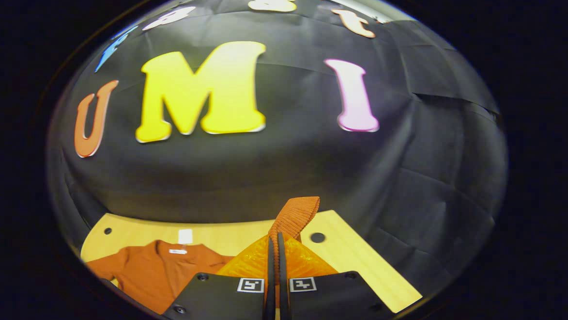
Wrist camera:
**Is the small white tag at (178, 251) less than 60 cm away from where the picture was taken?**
yes

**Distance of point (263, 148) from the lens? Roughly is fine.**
40 cm

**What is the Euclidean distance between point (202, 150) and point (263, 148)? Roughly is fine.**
16 cm

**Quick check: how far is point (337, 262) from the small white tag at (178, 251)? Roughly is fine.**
46 cm

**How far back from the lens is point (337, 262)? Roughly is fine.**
31 cm

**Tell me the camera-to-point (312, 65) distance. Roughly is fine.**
38 cm

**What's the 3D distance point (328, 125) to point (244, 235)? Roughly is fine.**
47 cm

